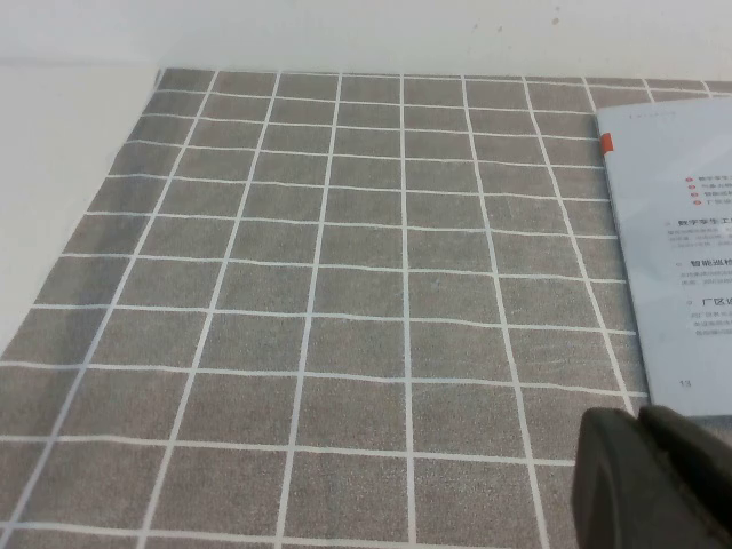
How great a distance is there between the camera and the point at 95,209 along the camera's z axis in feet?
1.37

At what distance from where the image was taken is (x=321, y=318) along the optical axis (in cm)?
35.0

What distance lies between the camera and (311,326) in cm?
34.6

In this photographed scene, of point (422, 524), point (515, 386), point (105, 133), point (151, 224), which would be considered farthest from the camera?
point (105, 133)

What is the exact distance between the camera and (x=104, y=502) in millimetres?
269

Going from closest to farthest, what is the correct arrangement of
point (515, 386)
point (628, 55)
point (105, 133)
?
point (515, 386)
point (105, 133)
point (628, 55)

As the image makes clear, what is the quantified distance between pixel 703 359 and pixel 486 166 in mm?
195

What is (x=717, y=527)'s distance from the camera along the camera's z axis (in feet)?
0.25

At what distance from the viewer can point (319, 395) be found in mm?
312

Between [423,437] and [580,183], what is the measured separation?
0.24m

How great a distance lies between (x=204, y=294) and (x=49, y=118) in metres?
0.23

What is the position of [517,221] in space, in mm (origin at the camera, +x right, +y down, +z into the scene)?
(95, -38, 423)

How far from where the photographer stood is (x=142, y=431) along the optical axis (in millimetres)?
294

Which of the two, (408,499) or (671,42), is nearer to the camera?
(408,499)

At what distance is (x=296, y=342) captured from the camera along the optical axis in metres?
0.34

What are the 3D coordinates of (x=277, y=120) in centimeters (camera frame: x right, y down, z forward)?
(-6.2, -12.1, 51.1)

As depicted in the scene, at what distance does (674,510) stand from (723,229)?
1.310 feet

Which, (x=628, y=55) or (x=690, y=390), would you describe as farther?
(x=628, y=55)

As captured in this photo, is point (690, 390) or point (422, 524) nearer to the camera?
point (422, 524)

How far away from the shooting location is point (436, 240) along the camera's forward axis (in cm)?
40.4

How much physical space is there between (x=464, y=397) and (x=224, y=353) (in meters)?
0.12

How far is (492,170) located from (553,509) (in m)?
0.26

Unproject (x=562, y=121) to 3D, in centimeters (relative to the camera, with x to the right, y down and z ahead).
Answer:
(15.2, -12.3, 52.7)
